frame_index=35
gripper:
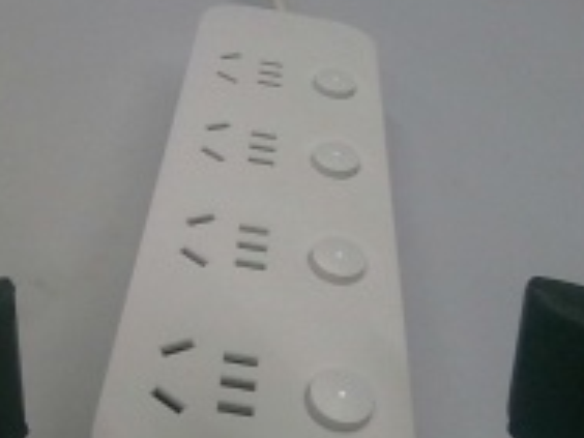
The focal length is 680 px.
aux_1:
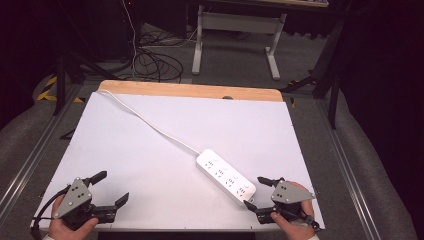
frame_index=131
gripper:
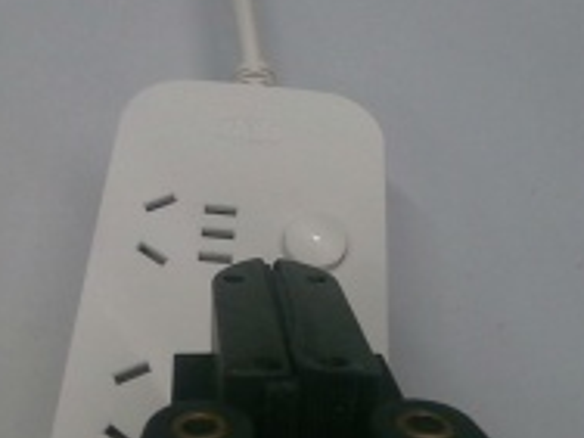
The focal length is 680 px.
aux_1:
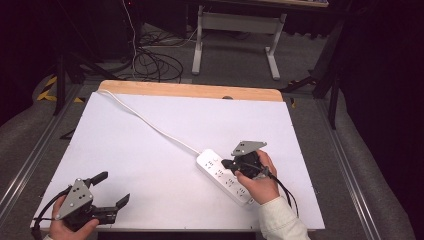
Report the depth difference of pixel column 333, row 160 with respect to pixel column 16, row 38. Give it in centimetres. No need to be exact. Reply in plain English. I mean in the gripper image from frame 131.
Just about -5 cm.
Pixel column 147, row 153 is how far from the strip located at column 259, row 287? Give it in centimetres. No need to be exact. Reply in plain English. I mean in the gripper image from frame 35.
I'd say 10 cm.
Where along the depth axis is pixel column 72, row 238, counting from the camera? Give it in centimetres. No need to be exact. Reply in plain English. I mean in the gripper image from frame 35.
That's 20 cm.
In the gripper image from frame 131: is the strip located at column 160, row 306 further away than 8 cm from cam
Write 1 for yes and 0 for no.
1
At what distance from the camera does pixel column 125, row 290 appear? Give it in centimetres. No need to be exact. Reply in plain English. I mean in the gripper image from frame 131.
I'd say 14 cm.
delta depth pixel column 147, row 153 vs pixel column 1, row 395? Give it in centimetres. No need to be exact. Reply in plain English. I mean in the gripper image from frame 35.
It's 16 cm deeper.
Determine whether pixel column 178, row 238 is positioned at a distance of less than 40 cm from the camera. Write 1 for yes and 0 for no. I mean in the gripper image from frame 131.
1
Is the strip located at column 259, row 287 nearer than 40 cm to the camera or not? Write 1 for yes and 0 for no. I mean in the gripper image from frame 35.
1
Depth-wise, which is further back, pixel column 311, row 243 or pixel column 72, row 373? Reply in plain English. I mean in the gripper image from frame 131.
That would be pixel column 311, row 243.
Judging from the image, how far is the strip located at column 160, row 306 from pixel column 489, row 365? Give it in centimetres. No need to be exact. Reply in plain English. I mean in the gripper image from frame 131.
roughly 9 cm
